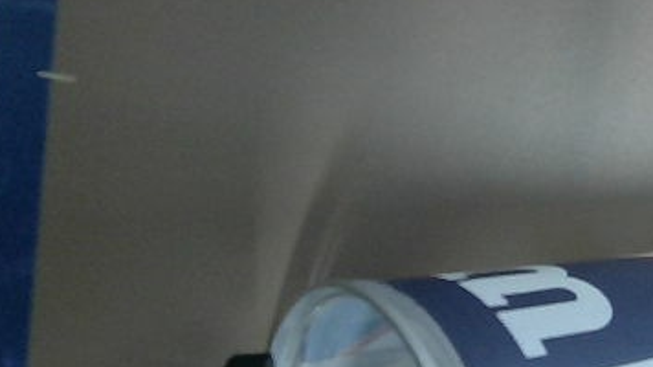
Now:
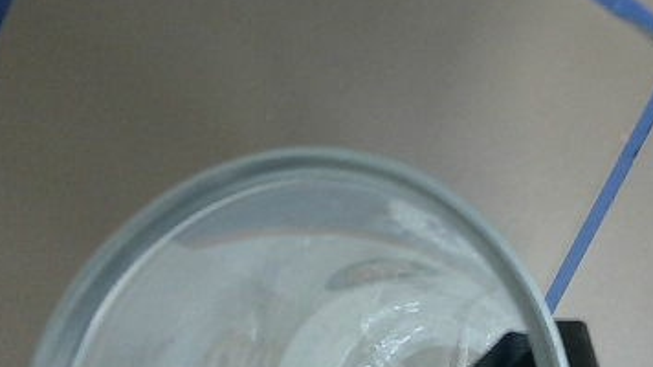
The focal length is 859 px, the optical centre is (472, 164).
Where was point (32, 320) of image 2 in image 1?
[235, 283]
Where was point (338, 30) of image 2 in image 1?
out of view
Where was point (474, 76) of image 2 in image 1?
out of view
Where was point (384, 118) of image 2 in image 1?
out of view
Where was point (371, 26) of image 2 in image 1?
out of view
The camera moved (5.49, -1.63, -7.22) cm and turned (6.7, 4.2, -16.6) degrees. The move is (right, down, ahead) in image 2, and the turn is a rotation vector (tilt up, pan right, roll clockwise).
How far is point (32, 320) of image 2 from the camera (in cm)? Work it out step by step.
In image 1: (235, 283)
Lens distortion: small
With the camera's turn undone = (235, 283) rotated by (-6.7, -4.2, 16.6) degrees = (121, 304)
Shift in x = 121 - 32 = 89 px
Pixels from centre = 121 - 472 = -351 px
Depth = (focal length * move right - pixels from centre * move ahead) / shift = (859 * 5.49 - (-351) * (-7.22)) / 89 = (4715.91 - 2534.22) / 89 = 2181.69 / 89 = 24.5 cm
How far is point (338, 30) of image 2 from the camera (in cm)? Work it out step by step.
In image 1: out of view, so can't triangulate
Depth by eye: about 26.6 cm
